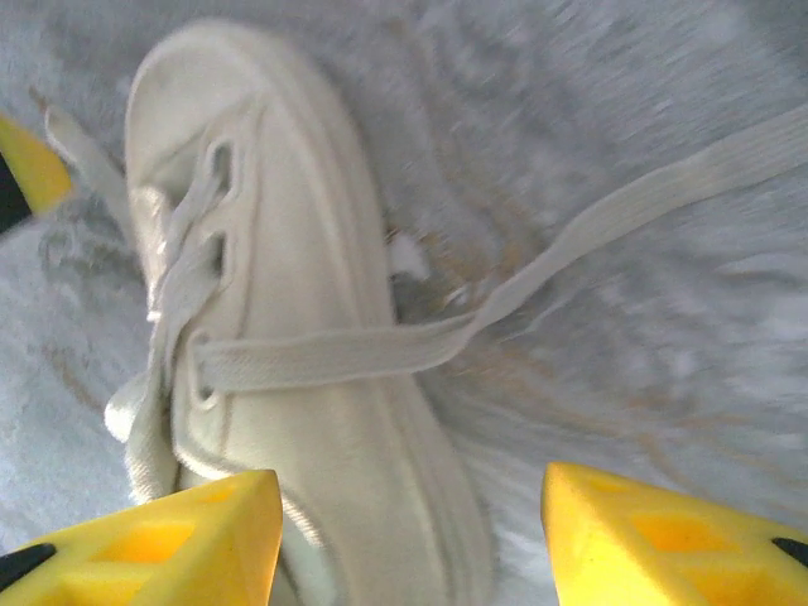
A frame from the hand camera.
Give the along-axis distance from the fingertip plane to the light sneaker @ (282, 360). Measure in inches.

1.7 in more.

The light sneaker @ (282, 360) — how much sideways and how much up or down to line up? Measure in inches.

The offset is 1.3 in left and 0.1 in up.

